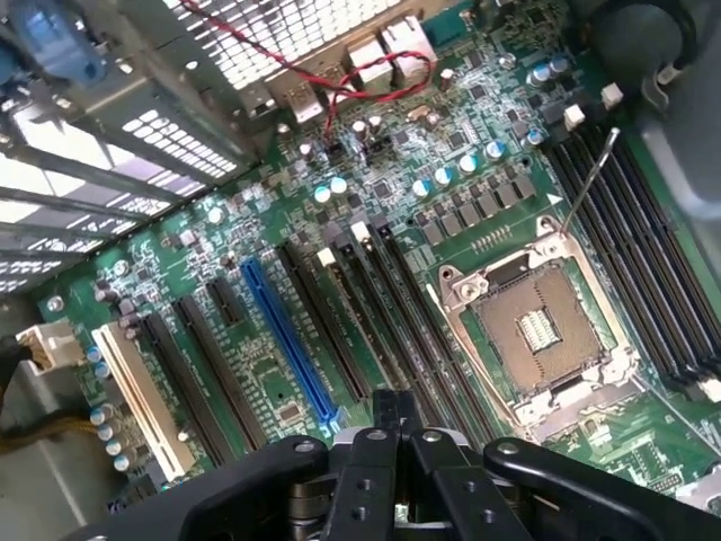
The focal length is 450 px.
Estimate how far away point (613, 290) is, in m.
0.226
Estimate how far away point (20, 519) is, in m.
0.186
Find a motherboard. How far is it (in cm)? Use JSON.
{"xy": [397, 253], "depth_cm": 22.4}
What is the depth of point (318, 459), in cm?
9.9
